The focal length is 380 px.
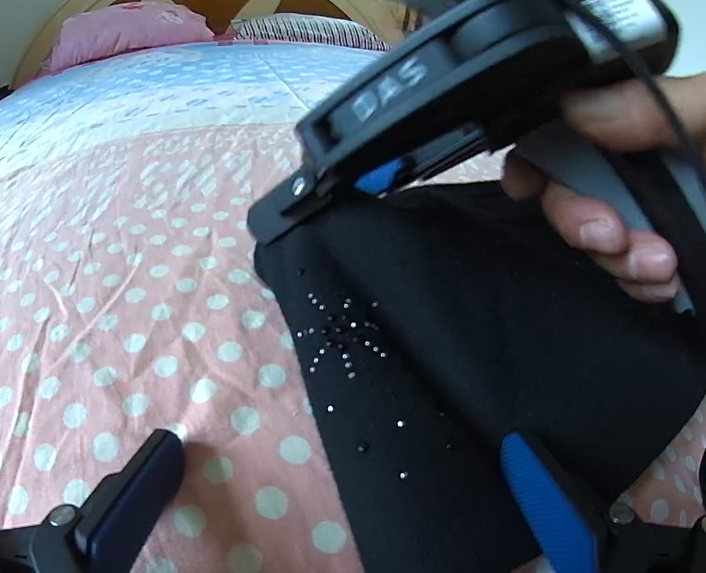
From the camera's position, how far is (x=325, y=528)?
0.09 meters

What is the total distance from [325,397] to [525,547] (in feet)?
0.26

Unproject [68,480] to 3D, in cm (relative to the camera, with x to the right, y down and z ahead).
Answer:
(-9.2, 6.0, 8.5)

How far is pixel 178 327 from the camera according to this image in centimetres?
14.3

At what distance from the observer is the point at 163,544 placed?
79mm

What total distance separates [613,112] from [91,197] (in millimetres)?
291

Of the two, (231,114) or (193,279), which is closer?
(193,279)

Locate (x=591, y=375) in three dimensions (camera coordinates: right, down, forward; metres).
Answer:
(0.088, 0.030, 0.118)

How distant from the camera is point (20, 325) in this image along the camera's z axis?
0.13 meters

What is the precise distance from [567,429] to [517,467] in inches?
1.11

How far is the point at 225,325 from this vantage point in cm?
14.8

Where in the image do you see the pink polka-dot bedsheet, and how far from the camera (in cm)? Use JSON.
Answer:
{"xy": [58, 299], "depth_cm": 14.4}

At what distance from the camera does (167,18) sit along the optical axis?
0.98 m

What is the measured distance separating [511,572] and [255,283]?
0.16m

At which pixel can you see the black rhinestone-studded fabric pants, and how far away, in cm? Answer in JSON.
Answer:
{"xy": [450, 374], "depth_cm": 11.7}

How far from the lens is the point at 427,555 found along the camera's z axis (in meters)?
0.08

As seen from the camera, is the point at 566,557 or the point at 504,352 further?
the point at 504,352

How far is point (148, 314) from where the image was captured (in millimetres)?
146

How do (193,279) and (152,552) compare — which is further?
(193,279)
